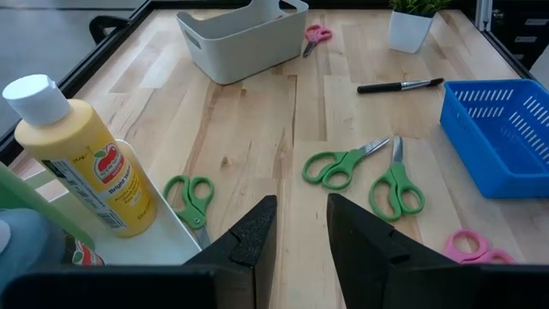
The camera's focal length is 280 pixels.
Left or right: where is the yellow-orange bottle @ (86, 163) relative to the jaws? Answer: Left
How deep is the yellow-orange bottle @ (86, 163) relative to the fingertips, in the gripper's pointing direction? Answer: 8.6 centimeters
